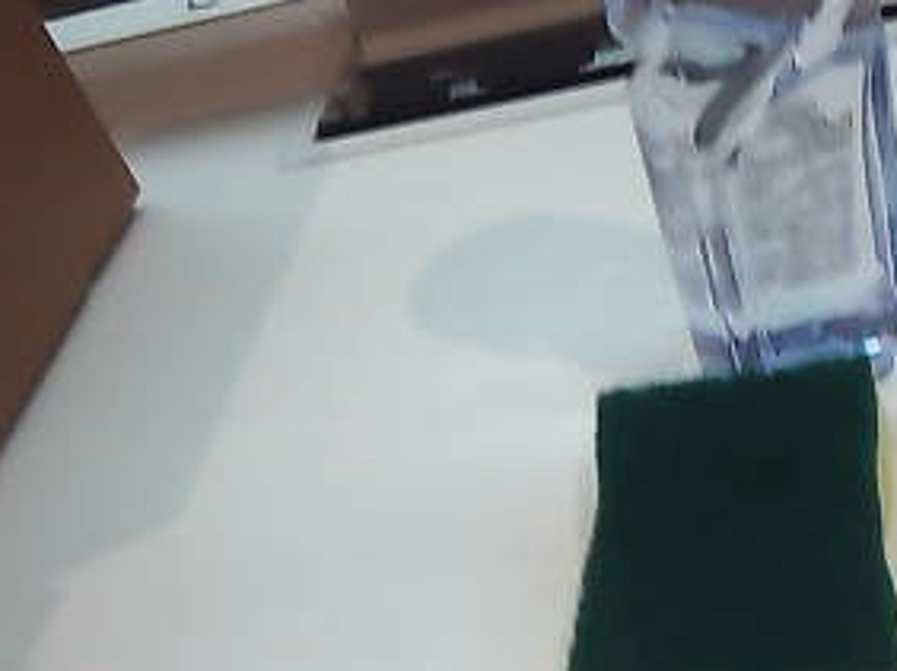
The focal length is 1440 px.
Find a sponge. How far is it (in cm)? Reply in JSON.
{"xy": [742, 570], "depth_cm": 31.2}
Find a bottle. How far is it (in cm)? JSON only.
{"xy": [752, 58], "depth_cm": 32.1}
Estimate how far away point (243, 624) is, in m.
0.389
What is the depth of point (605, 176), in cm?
49.9
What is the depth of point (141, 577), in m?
0.417
